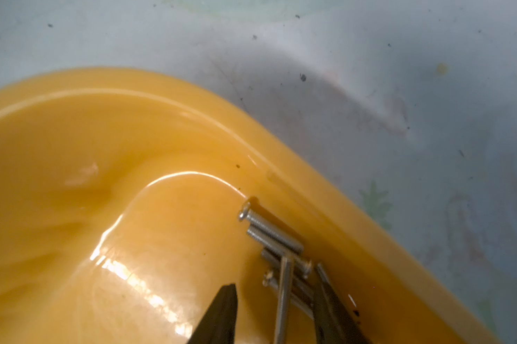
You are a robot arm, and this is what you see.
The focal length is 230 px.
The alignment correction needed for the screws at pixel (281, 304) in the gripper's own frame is 5 mm right and 10 mm down.
